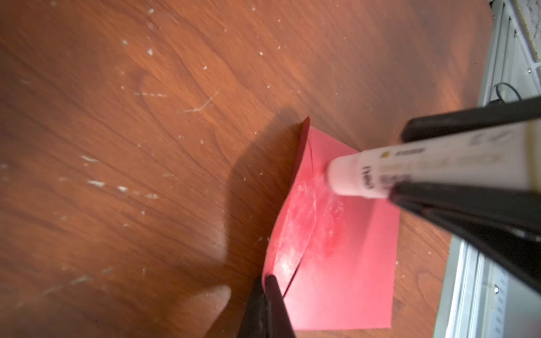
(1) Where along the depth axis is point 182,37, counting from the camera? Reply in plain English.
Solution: Estimated at 9.1 cm.
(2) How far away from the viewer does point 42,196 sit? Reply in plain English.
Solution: It's roughly 6.7 cm from the lens.
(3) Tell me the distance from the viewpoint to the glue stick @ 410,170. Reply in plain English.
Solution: It's about 7.7 cm away.
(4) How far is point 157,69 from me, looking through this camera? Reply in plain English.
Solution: Maybe 8.5 cm.
